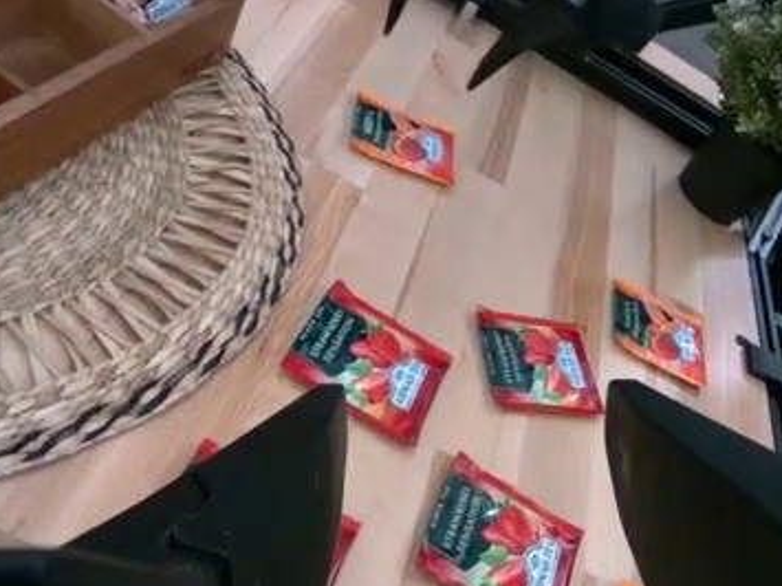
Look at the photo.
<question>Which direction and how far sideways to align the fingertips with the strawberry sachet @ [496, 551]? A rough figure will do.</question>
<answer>Roughly 27 mm to the right.</answer>
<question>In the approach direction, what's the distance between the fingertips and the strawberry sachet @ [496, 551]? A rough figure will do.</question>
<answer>172 mm from the fingertips.</answer>
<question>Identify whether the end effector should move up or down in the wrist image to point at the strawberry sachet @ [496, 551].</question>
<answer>Down, toward the strawberry sachet @ [496, 551].</answer>
